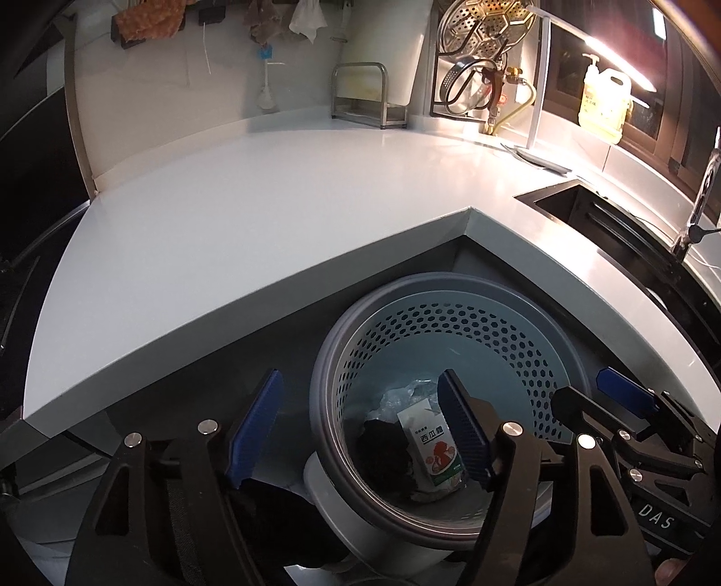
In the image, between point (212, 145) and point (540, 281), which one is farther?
point (212, 145)

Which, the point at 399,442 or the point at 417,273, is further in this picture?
the point at 399,442

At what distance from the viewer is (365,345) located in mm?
295

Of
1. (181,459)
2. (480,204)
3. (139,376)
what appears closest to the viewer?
(181,459)

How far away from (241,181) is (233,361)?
0.776 ft

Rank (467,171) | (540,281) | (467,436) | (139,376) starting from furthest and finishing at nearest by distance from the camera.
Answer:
(467,171)
(540,281)
(139,376)
(467,436)

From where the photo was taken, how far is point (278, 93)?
544 mm

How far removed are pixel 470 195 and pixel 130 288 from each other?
371 mm

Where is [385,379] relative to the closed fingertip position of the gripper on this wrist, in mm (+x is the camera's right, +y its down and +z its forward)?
(34, 74, 246)

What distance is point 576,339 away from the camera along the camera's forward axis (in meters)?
0.234

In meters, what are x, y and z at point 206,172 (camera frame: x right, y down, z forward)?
(-0.246, -0.207, 0.357)

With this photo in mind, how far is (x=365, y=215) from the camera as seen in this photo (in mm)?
246

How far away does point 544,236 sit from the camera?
24.7cm

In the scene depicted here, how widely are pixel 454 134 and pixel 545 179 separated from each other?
29.3cm

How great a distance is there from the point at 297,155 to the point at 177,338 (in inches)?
13.67

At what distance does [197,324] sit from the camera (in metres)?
0.158

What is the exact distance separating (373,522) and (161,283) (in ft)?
0.767

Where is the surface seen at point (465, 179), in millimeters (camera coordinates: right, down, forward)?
(147, -172, 341)

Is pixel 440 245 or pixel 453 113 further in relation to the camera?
pixel 453 113

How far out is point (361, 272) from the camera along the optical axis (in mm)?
233

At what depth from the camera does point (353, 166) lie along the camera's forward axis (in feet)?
1.136

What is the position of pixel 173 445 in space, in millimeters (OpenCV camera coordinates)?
(-59, 45, 64)

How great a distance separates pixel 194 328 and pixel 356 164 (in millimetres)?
303

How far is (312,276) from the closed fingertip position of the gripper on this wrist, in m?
0.094

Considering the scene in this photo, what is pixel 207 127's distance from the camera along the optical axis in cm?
49.7

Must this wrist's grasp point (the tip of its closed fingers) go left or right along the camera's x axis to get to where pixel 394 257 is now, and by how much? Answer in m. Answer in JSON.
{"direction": "right", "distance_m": 0.031}

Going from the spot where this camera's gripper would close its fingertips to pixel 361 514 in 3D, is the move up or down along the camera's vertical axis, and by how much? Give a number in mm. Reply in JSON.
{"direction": "down", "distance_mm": 108}
